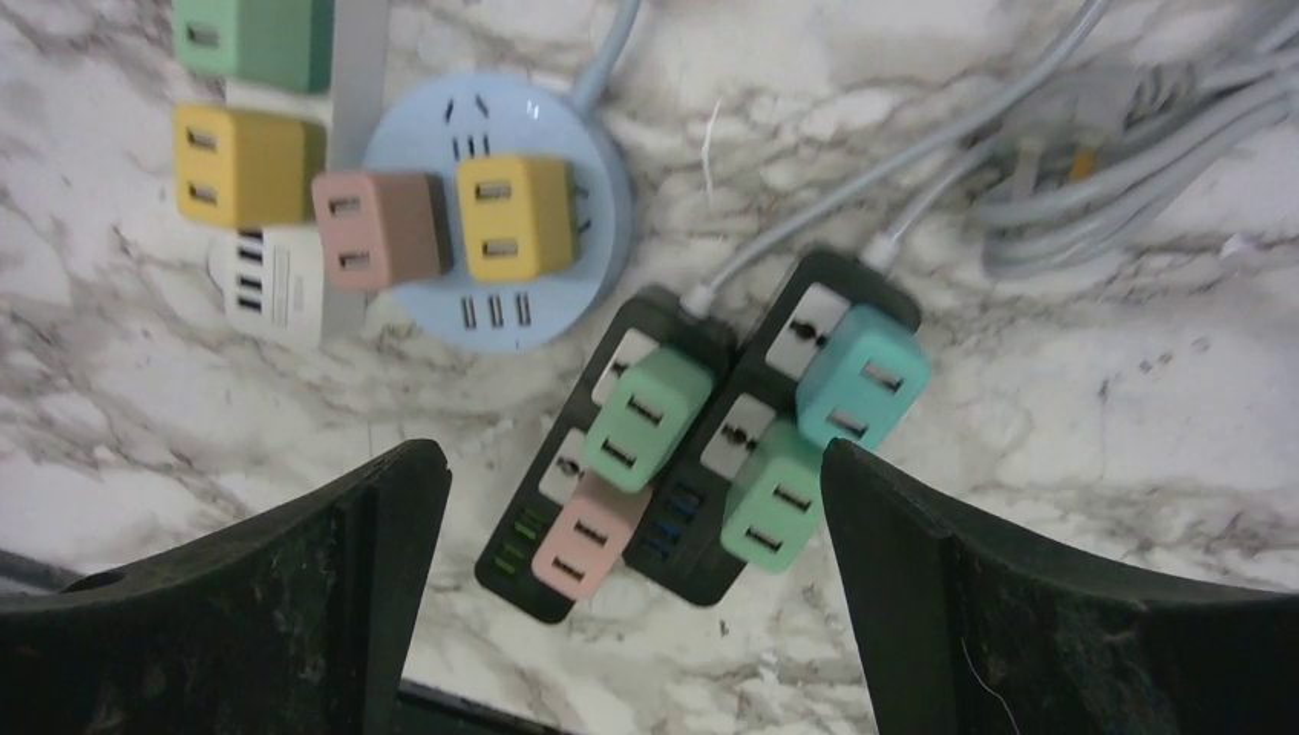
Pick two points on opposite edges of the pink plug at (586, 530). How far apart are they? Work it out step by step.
Real size ≈ 2.5 cm
Edges: (559, 513), (620, 552)
Size in pixels = √((620 − 559)² + (552 − 513)²) = 72 px
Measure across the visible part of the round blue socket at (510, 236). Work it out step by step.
Real size ≈ 10.5 cm
Edges: (475, 73), (535, 347)
Size in pixels = √((535 − 475)² + (347 − 73)²) = 280 px
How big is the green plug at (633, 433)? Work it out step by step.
Real size ≈ 5.1 cm
Edges: (605, 476), (685, 356)
Size in pixels = √((685 − 605)² + (476 − 356)²) = 144 px
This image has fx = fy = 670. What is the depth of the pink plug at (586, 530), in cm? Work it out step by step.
Depth = focal length × real size ÷ size in pixels = 670 × 2.5 ÷ 72 = 23.3 cm
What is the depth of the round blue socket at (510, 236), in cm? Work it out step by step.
Depth = focal length × real size ÷ size in pixels = 670 × 10.5 ÷ 280 = 25.1 cm
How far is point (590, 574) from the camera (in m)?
0.238
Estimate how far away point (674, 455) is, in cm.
27.2
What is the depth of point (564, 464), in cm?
28.0
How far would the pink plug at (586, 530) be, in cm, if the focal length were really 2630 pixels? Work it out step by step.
Depth = focal length × real size ÷ size in pixels = 2630 × 2.5 ÷ 72 = 91.3 cm
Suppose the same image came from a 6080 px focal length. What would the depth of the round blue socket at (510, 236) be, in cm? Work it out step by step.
Depth = focal length × real size ÷ size in pixels = 6080 × 10.5 ÷ 280 = 228.0 cm
